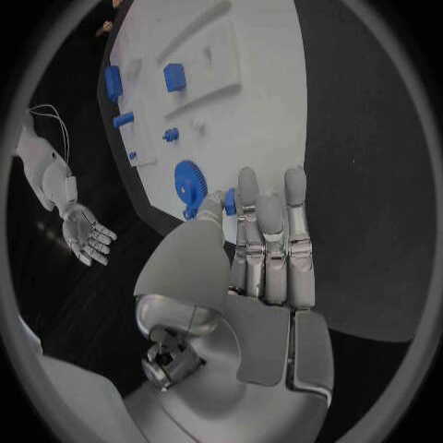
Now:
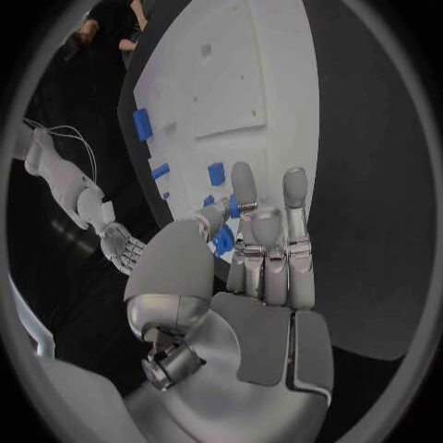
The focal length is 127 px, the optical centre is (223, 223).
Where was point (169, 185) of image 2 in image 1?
[136, 143]
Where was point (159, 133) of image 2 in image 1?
[127, 81]
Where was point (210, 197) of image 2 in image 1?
[174, 129]
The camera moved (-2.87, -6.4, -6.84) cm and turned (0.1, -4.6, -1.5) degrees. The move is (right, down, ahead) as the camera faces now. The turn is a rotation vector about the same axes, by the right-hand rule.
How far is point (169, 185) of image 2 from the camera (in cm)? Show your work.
In image 1: (136, 143)
Lens distortion: too large to triangulate
Depth ≈ 28.6 cm
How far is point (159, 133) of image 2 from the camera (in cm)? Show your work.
In image 1: (127, 81)
Lens distortion: too large to triangulate
Depth ≈ 22.9 cm
